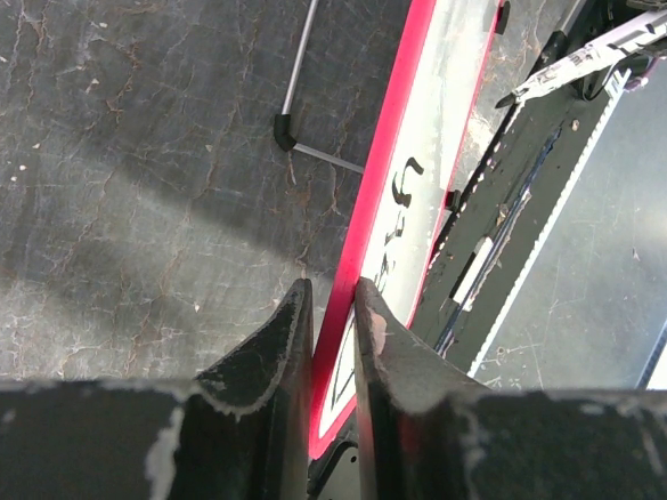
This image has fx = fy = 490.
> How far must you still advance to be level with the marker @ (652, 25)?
71 millimetres
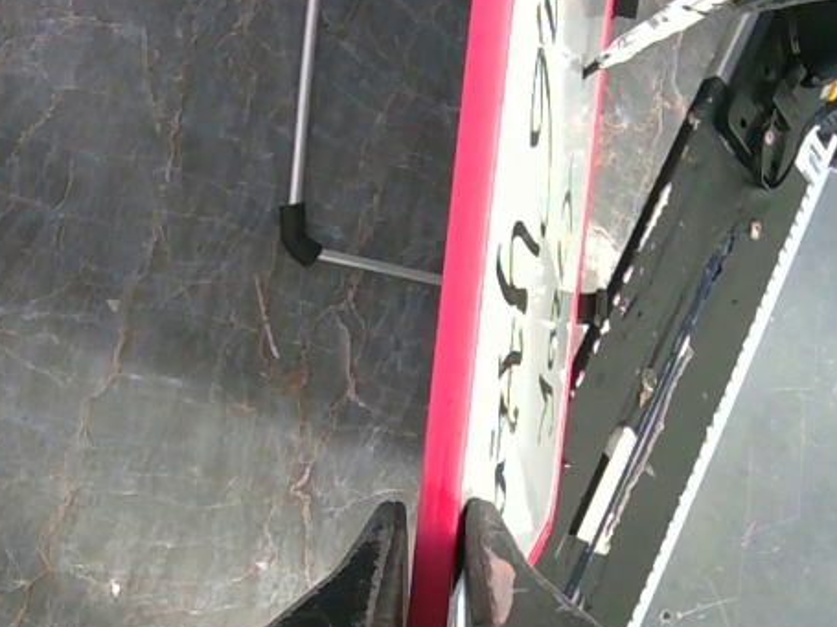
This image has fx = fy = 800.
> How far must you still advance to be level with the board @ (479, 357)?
9 millimetres
